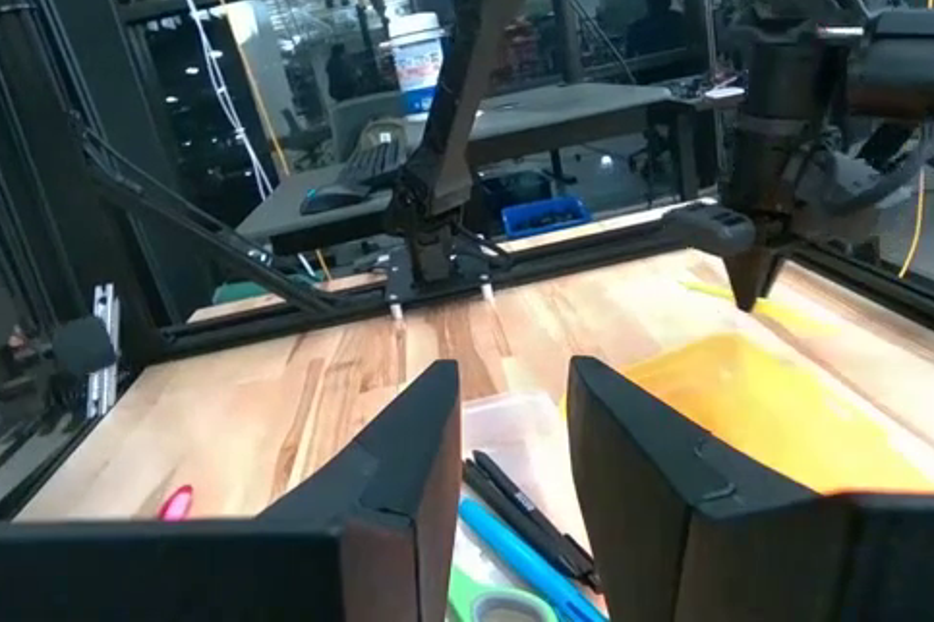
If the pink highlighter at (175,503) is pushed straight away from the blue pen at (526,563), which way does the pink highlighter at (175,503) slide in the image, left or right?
left
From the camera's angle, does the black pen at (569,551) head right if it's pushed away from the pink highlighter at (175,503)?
yes
